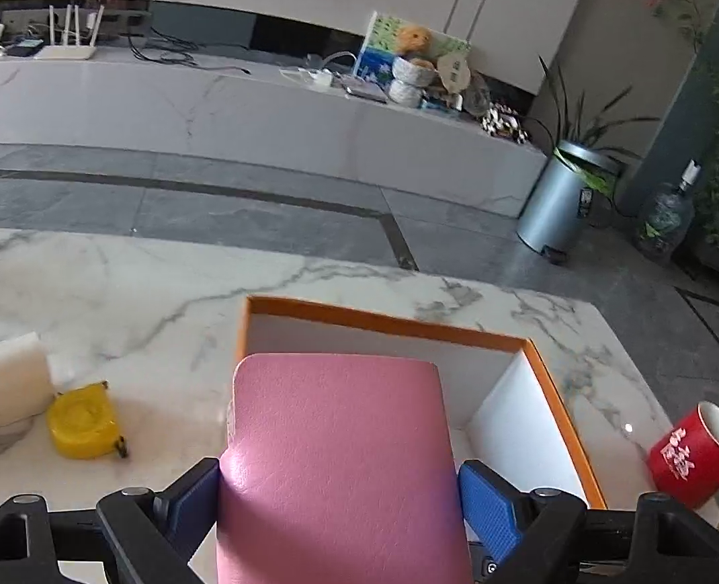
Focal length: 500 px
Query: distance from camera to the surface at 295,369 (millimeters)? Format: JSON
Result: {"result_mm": 140}
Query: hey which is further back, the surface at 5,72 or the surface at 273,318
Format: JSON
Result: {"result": "surface at 5,72"}
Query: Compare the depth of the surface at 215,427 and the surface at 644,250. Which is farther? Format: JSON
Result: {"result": "surface at 644,250"}
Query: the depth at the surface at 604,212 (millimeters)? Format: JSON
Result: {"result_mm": 2204}
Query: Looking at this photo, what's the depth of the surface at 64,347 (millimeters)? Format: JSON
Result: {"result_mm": 352}
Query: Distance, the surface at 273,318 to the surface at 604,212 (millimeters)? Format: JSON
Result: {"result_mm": 2301}
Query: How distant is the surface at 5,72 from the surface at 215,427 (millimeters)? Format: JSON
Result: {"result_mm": 1515}
